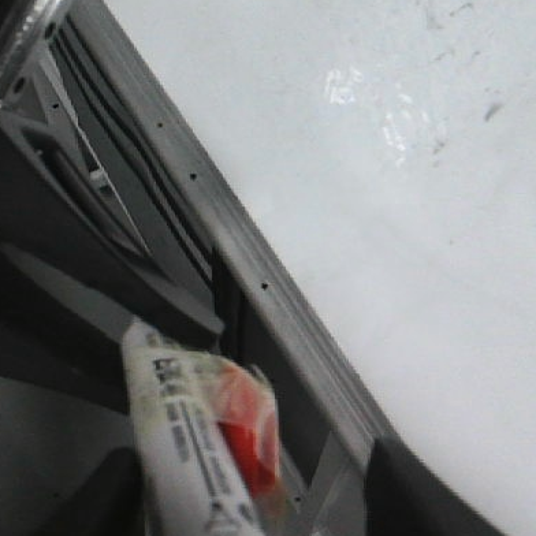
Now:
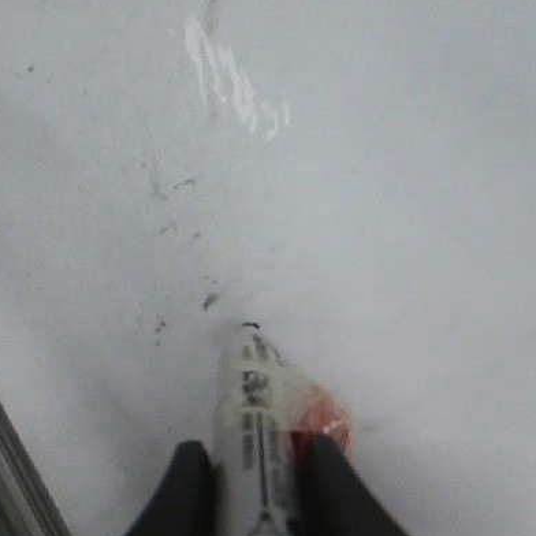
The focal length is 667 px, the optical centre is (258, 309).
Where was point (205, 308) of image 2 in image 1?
[487, 119]
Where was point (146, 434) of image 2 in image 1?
[426, 251]
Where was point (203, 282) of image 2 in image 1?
[484, 95]
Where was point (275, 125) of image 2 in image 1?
out of view
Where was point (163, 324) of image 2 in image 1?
[441, 145]
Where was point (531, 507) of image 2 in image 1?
out of view
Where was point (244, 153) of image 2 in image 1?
out of view
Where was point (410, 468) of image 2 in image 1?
out of view
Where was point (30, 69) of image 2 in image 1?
out of view
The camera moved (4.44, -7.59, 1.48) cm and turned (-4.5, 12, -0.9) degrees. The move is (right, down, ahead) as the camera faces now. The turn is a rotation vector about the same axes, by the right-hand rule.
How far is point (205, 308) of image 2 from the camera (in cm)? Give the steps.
Same point in image 1: (487, 119)
Lens distortion: small
With the camera's turn undone = (487, 119) rotated by (4.5, -12, 0.9) degrees = (346, 74)
Shift in y = 74 - 308 = -234 px
Pixels from centre = 74 - 309 = -235 px
Depth = (focal length * move down - pixels from centre * move ahead) / shift = (667 * (-7.59) - (-235) * 1.48) / (-234) = (-5062.53 - (-347.8)) / (-234) = -4714.73 / (-234) = 20.1 cm
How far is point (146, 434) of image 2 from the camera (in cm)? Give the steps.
Same point in image 1: (426, 251)
Lens distortion: small
With the camera's turn undone = (426, 251) rotated by (4.5, -12, 0.9) degrees = (285, 202)
Shift in y = 202 - 434 = -232 px
Pixels from centre = 202 - 309 = -107 px
Depth = (focal length * move down - pixels from centre * move ahead) / shift = (667 * (-7.59) - (-107) * 1.48) / (-232) = (-5062.53 - (-158.36)) / (-232) = -4904.17 / (-232) = 21.1 cm
